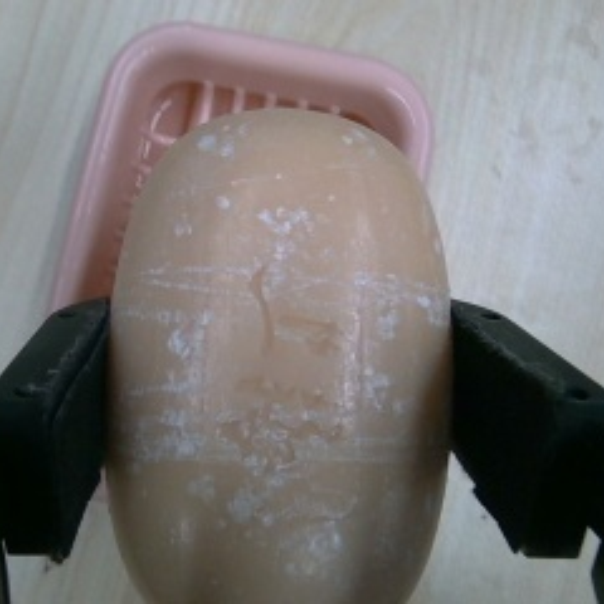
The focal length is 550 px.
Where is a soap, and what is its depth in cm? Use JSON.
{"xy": [278, 446], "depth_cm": 7.3}
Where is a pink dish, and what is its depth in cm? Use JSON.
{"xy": [195, 71], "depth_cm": 14.5}
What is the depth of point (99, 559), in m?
0.163
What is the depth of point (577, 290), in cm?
16.3
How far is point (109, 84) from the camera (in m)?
0.140
